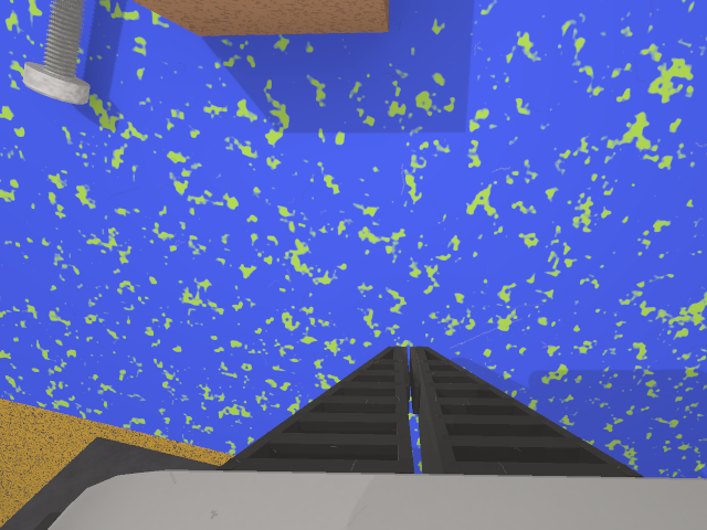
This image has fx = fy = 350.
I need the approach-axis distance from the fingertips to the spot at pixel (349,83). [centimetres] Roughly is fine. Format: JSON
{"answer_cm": 3}

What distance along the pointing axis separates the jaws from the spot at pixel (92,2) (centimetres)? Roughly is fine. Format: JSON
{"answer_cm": 3}

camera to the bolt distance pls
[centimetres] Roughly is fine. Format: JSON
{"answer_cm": 11}

